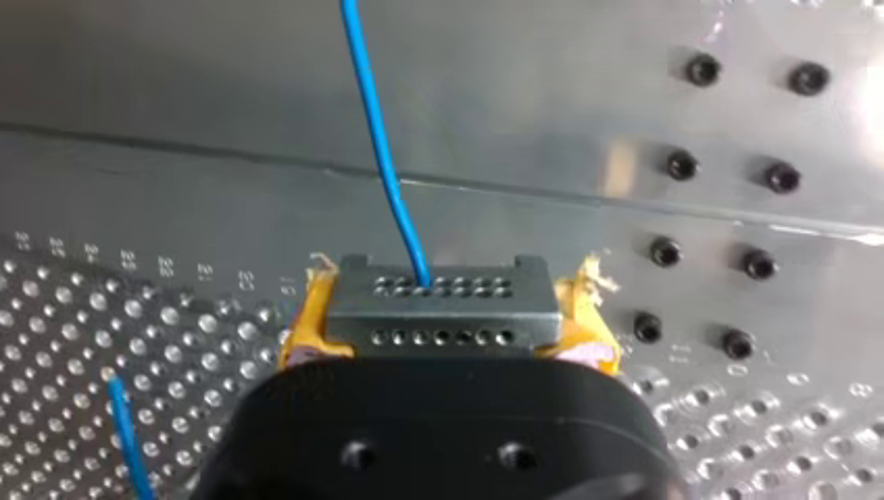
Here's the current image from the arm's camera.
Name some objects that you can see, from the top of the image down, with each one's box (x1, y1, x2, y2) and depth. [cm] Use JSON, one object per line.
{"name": "black bolt", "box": [684, 54, 721, 88], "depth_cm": 19.5}
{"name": "black bolt", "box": [788, 63, 830, 96], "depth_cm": 18.9}
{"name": "black bolt", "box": [667, 150, 701, 181], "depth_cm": 20.6}
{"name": "black bolt", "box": [765, 162, 803, 194], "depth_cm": 20.0}
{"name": "black bolt", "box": [650, 238, 682, 267], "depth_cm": 21.8}
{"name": "black bolt", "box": [742, 250, 780, 281], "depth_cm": 21.1}
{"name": "black bolt", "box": [634, 312, 663, 344], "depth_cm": 22.8}
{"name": "black bolt", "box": [721, 329, 755, 360], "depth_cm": 22.1}

